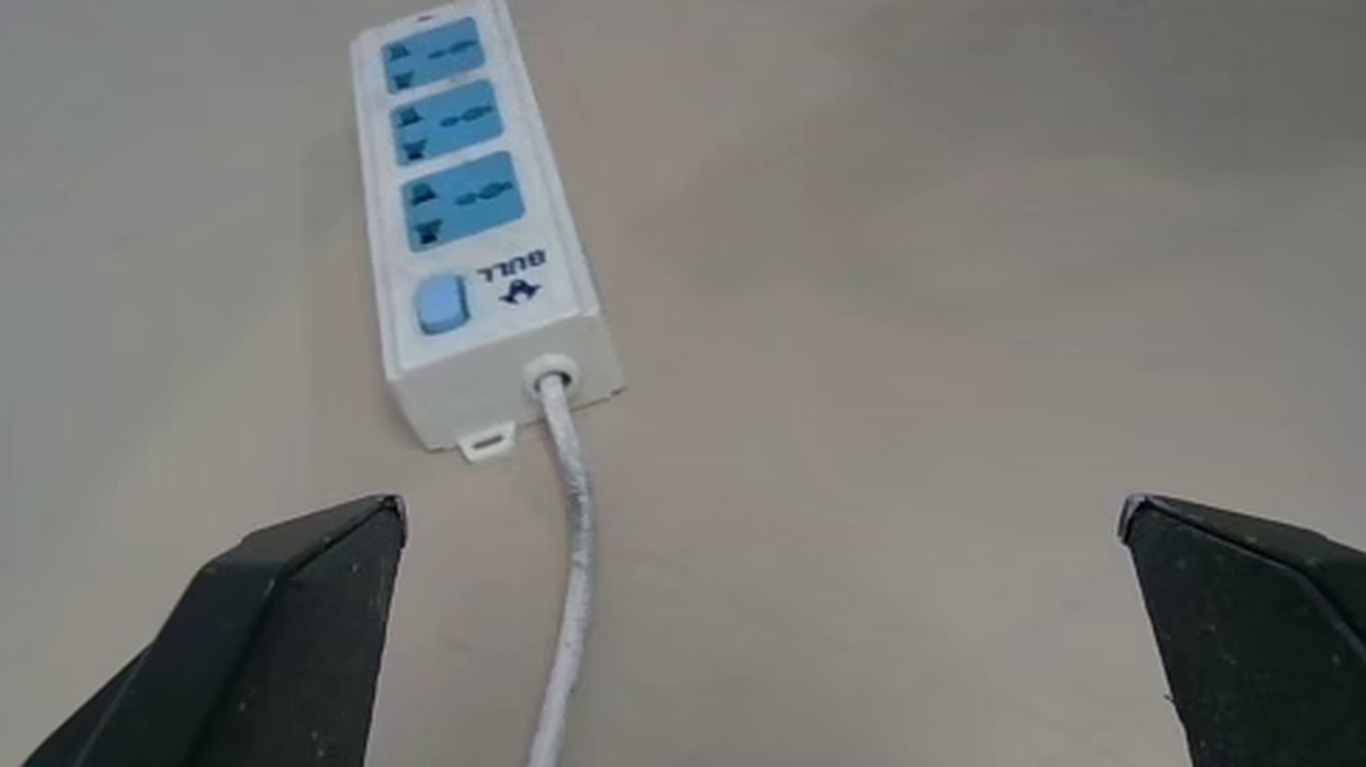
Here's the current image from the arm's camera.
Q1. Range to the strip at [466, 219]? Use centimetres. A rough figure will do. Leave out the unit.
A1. 29

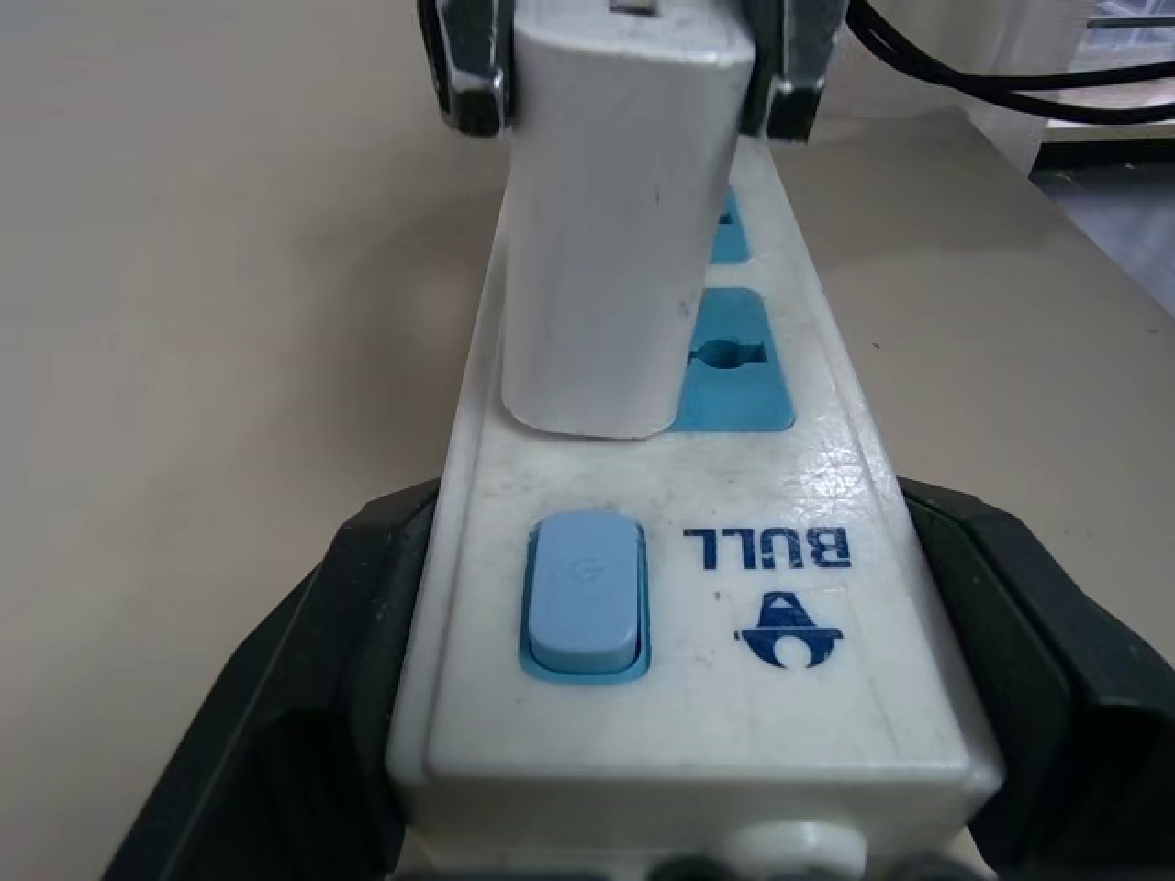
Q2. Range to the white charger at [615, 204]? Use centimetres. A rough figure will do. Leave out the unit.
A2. 7

